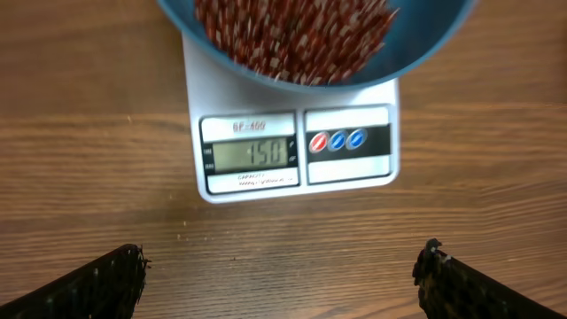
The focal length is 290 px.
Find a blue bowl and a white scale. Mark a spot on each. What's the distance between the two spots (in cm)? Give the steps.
Blue bowl: pixel (428, 21), depth ≈ 15.5 cm
White scale: pixel (286, 143), depth ≈ 21.1 cm
Difference in the image plane ≈ 9.9 cm
Depth difference = 21.1 − 15.5 = 5.6 cm
Total distance = √(difference in the image plane² + depth difference²) = √(9.9² + 5.6²) = 11.4 cm
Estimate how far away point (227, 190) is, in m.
0.21
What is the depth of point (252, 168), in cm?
21.0
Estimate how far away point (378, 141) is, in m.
0.22
